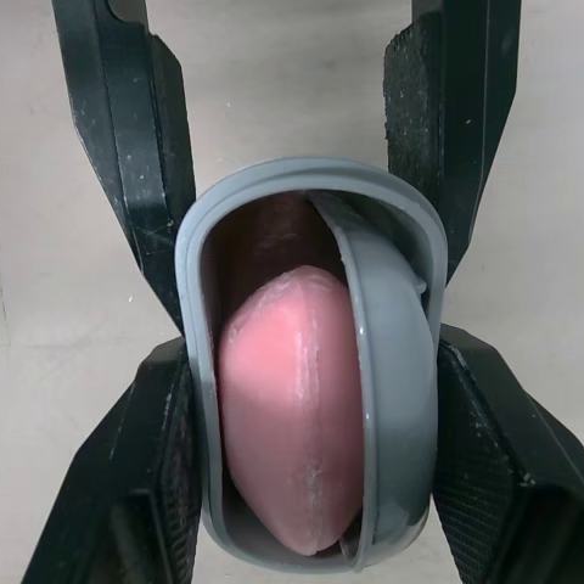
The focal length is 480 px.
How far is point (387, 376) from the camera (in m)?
0.062
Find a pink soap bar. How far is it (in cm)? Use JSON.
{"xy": [290, 386], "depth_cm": 6.2}
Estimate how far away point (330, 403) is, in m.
0.062
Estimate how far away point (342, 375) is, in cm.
6.2
